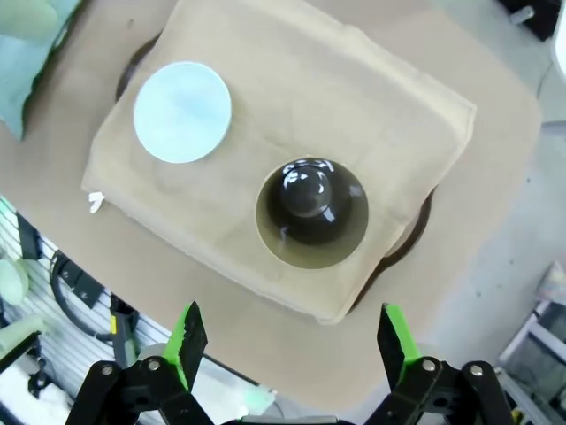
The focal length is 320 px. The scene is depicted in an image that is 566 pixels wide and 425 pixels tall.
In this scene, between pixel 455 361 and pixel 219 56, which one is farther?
pixel 455 361

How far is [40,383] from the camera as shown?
590 millimetres

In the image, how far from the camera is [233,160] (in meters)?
0.373

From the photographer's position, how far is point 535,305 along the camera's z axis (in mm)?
1322

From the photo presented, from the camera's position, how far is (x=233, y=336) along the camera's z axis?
1.417ft

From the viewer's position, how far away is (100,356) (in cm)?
61.8

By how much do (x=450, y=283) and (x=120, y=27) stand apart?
59.0 centimetres

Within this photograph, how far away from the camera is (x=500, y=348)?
1368 millimetres

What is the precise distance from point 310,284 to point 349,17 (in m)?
0.344

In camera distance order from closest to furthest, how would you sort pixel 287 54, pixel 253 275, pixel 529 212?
pixel 287 54 < pixel 253 275 < pixel 529 212

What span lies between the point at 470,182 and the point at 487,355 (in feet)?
4.954

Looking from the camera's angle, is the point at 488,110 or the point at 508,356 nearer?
the point at 488,110

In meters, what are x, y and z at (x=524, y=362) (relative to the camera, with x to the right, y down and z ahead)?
(1.368, 0.819, 1.351)

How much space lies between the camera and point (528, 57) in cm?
107.2

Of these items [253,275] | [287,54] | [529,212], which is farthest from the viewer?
[529,212]

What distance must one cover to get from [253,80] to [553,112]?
5.310 ft

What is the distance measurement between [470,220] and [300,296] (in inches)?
9.92

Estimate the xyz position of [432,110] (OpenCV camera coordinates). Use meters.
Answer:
(0.178, -0.134, 0.350)

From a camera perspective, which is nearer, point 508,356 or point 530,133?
point 530,133

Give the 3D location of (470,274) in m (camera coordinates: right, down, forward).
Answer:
(0.847, 0.248, 1.300)

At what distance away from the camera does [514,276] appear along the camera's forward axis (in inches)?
51.03

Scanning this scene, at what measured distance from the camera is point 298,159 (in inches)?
13.89

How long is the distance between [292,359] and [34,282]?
0.633 m
